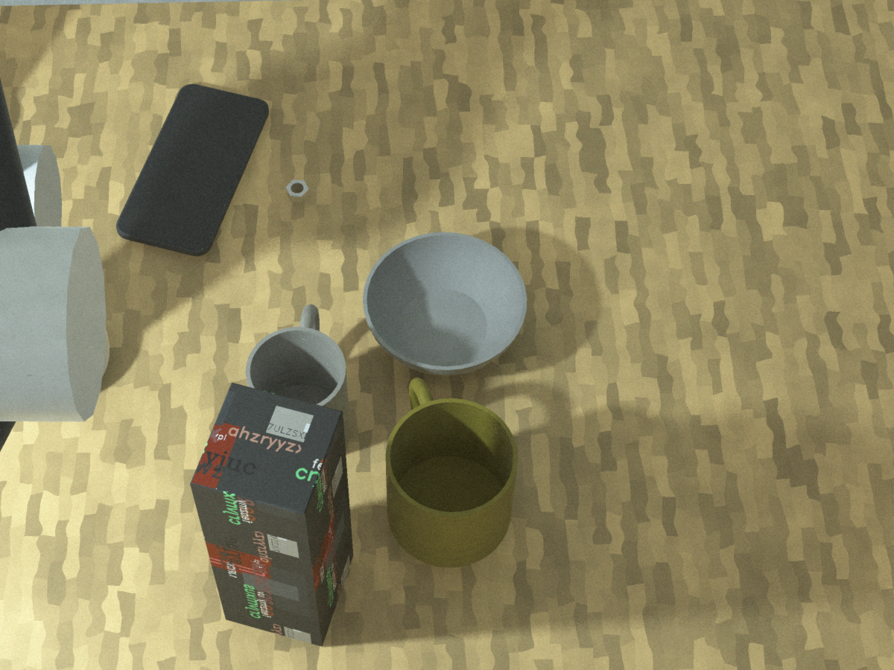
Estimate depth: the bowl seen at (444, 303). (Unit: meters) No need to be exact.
1.2
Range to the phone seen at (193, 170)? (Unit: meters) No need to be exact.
1.3
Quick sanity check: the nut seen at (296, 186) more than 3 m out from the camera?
no
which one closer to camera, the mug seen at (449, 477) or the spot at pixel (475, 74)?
mug seen at (449, 477)
